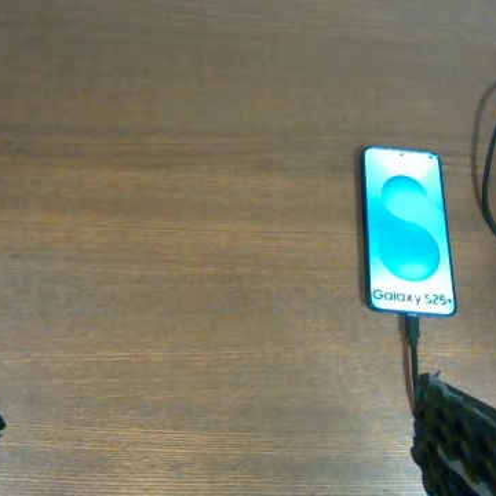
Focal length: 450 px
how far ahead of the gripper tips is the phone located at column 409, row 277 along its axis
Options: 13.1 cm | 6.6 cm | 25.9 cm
25.9 cm
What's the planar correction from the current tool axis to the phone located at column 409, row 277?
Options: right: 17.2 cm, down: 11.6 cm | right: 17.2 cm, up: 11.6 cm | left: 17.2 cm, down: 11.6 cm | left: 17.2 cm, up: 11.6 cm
right: 17.2 cm, down: 11.6 cm
